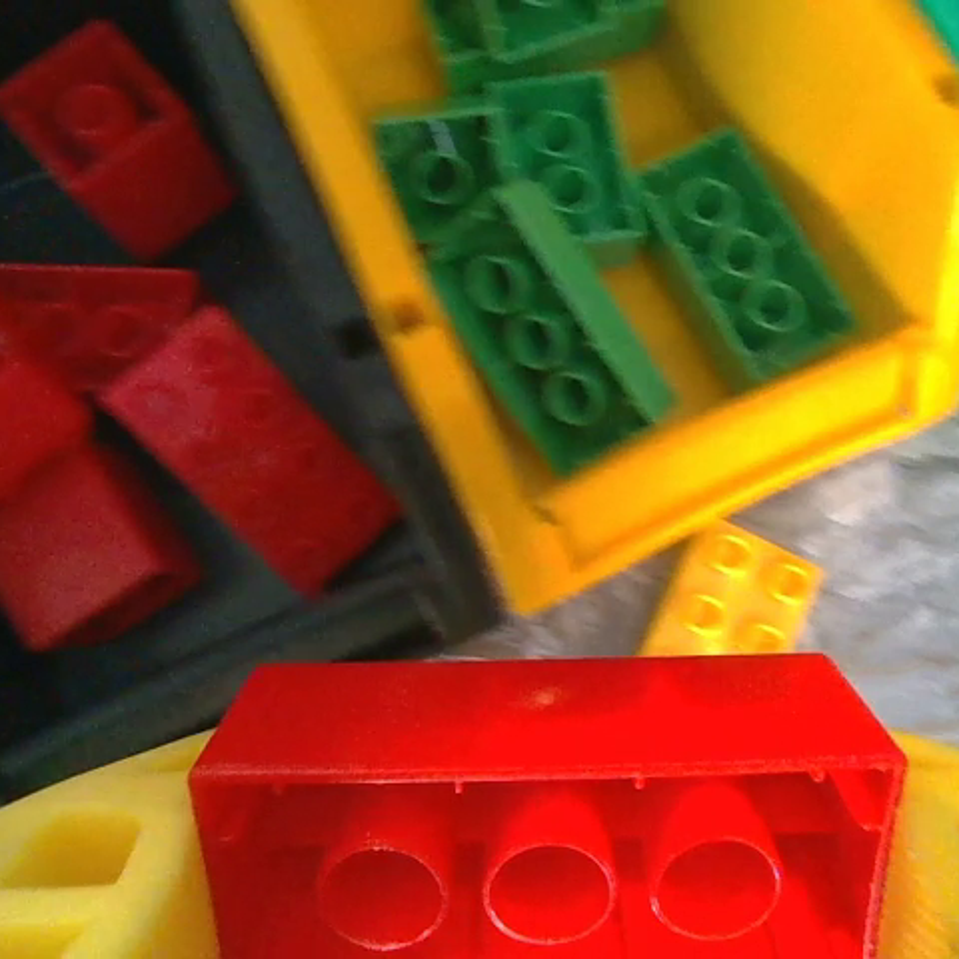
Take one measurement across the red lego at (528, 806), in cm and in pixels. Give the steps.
Real size: about 6.6 cm
Edge pixels: (194, 806), (896, 806)
Size in pixels = 896 - 194 = 702 px
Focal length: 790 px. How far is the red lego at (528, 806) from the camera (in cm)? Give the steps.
Depth = focal length * real size / size in pixels = 790 * 6.6 / 702 = 7.4 cm
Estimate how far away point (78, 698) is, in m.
0.20
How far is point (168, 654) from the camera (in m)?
0.20
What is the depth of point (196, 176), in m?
0.20
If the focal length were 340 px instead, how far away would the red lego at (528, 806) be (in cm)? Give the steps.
Depth = focal length * real size / size in pixels = 340 * 6.6 / 702 = 3.2 cm
